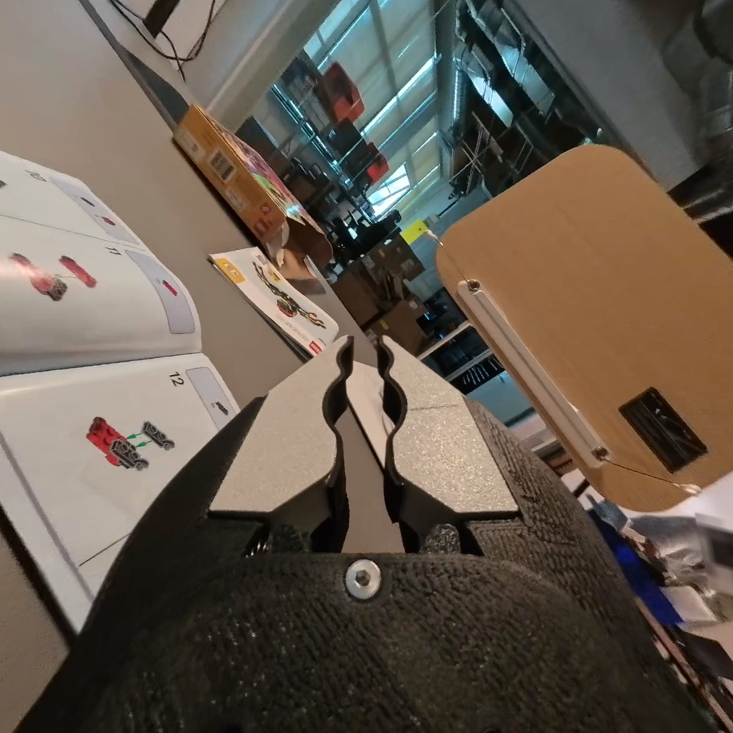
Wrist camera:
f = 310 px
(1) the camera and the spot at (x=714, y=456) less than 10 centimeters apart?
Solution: no
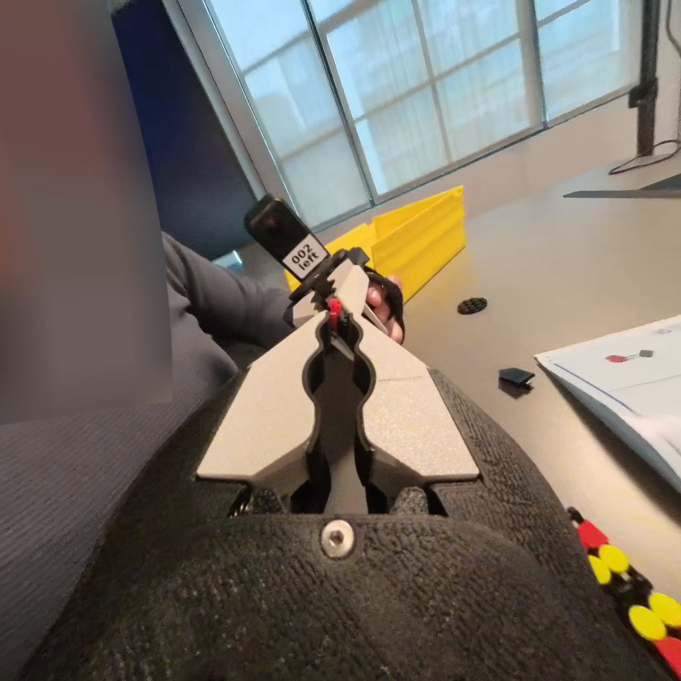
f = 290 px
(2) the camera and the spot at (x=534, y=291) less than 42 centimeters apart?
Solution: yes
